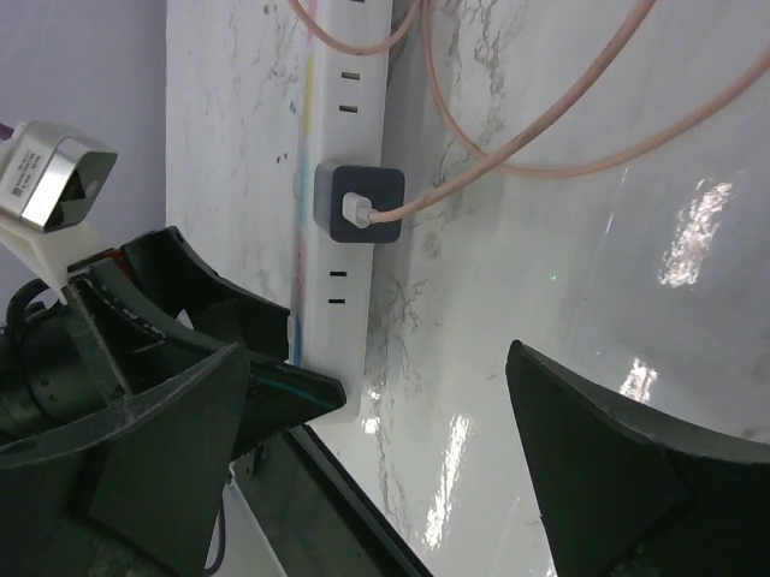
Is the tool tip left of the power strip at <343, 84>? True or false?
false

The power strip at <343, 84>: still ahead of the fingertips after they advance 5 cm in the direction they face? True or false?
true

